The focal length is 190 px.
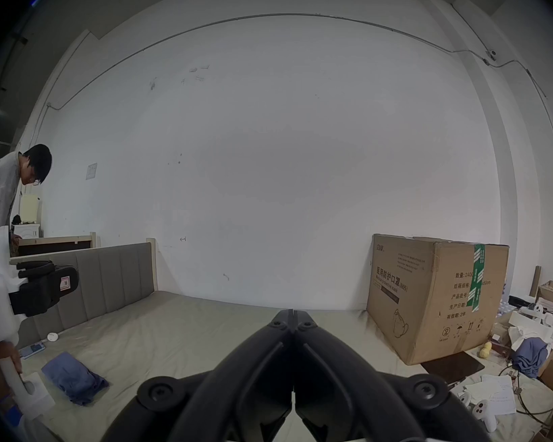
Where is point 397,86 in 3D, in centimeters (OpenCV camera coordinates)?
(92.4, -108.6, 107.0)

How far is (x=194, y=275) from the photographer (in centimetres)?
122.5

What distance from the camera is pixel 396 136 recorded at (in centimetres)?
107.7

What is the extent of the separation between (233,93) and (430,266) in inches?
62.62

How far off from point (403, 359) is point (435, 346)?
5.57 inches

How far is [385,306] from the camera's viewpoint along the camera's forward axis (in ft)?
2.660

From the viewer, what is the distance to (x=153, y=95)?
134.5cm

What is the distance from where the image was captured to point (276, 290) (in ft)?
3.784

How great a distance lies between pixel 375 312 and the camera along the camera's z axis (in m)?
0.922

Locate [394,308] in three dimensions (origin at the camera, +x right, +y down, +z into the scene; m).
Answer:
(0.540, 0.400, 0.706)

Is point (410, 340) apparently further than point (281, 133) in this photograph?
No

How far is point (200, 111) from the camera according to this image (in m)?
1.265

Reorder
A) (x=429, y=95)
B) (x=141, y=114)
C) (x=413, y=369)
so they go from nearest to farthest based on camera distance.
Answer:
(x=413, y=369) → (x=429, y=95) → (x=141, y=114)

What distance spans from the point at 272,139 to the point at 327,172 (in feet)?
1.371

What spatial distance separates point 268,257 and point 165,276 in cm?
81.0

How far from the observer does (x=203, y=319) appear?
89.5cm

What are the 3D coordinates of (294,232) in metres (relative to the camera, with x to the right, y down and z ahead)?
(0.110, 0.071, 1.155)

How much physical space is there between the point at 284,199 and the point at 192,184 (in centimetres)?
64.6

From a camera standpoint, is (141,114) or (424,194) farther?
(141,114)

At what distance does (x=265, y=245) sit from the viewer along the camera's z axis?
1.173 m

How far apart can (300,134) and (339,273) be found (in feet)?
3.037

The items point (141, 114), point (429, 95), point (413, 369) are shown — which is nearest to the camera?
point (413, 369)

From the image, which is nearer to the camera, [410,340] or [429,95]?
[410,340]
